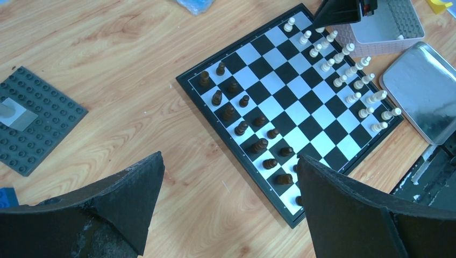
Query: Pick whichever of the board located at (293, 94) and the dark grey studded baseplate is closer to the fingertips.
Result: The board
